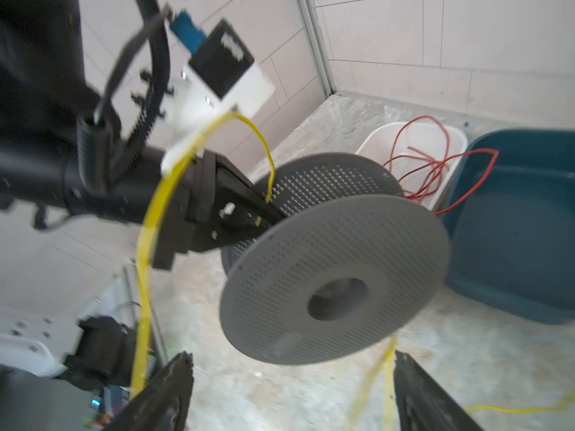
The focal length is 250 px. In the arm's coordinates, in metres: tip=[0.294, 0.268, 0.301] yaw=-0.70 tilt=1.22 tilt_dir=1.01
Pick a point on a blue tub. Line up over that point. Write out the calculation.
Blue tub: at (543, 230)
Where the gripper would land: (376, 430)
Gap right in the picture ~ 0.263 m
Gap up in the picture ~ 0.188 m
Picture right, in the arm's axes = (cos(yaw), sin(yaw)) = (cos(-0.70), sin(-0.70)) = (0.765, -0.644)
Picture up, in the arm's axes = (-sin(yaw), cos(yaw)) = (0.644, 0.765)
Move = gap right * picture right + gap up * picture up = 0.263 * (0.765, -0.644) + 0.188 * (0.644, 0.765) = (0.322, -0.026) m
Goal = tip + move = (0.294, 0.268) + (0.322, -0.026) = (0.616, 0.242) m
Distance to move = sqrt(0.322**2 + (-0.026)**2) = 0.323 m
Lined up already (within 0.02 m)? 0.323 >= 0.02, so no
